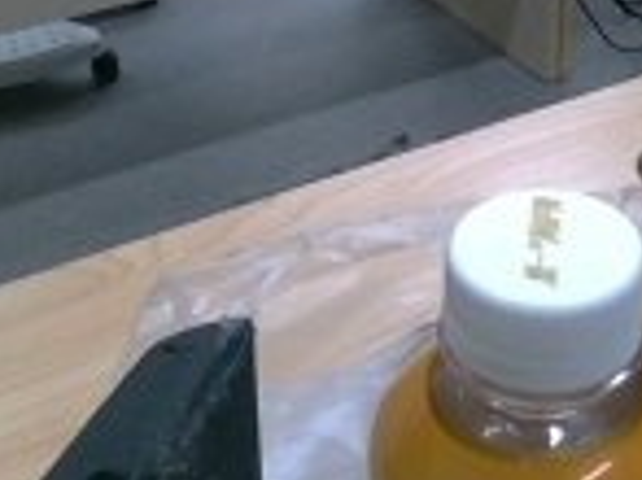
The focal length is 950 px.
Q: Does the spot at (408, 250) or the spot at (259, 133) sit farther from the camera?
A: Between the spot at (408, 250) and the spot at (259, 133), the object deeper in the scene is the spot at (259, 133).
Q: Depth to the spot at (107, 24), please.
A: The image puts the spot at (107, 24) at a depth of 213.9 cm.
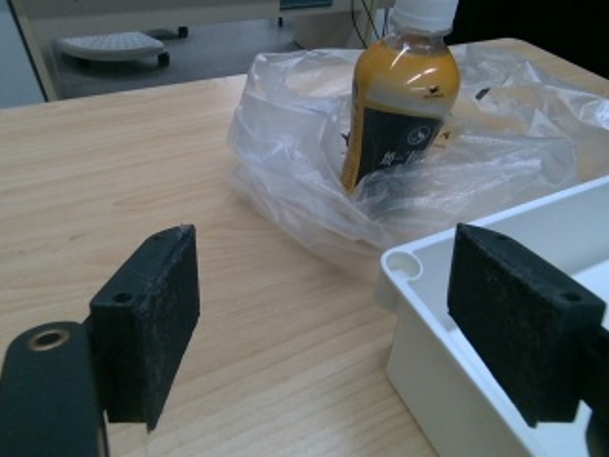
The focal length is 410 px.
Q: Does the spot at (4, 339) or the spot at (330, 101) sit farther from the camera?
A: Between the spot at (4, 339) and the spot at (330, 101), the object deeper in the scene is the spot at (330, 101).
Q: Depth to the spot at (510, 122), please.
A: The image puts the spot at (510, 122) at a depth of 37.3 cm.
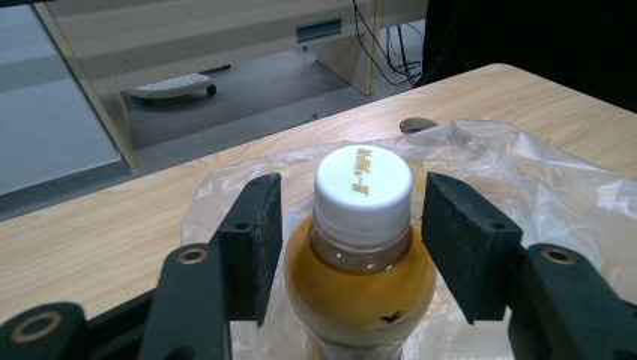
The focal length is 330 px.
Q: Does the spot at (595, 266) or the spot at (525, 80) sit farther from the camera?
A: Between the spot at (595, 266) and the spot at (525, 80), the object deeper in the scene is the spot at (525, 80).
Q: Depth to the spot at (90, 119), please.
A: The image puts the spot at (90, 119) at a depth of 116.2 cm.
